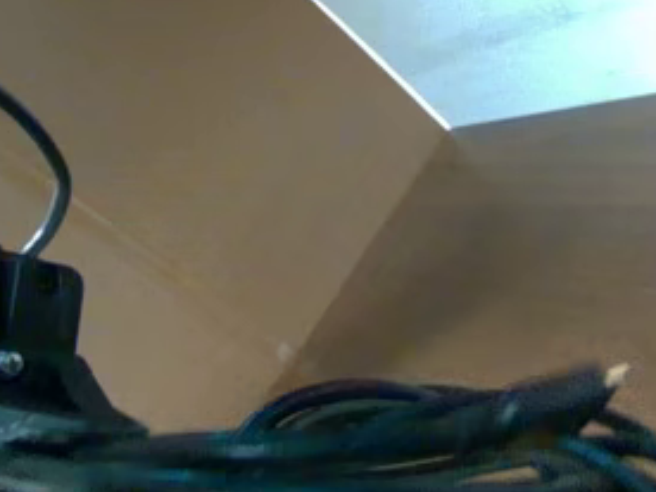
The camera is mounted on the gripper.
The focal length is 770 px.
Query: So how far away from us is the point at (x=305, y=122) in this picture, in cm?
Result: 109.9 centimeters.
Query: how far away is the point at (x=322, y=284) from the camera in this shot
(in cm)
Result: 111.9 centimeters.
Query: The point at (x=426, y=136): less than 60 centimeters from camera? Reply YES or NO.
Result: NO.
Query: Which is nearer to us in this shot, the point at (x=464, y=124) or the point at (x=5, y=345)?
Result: The point at (x=5, y=345).
